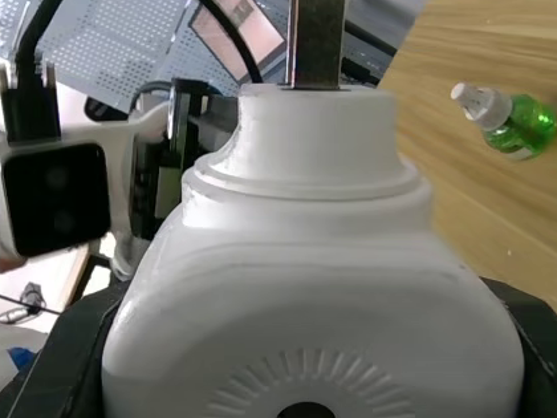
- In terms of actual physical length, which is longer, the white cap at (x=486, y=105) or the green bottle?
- the green bottle
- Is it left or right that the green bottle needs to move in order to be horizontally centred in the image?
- left
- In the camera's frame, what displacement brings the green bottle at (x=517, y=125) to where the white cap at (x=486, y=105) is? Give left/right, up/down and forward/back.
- left 0.029 m / up 0.014 m / back 0.007 m
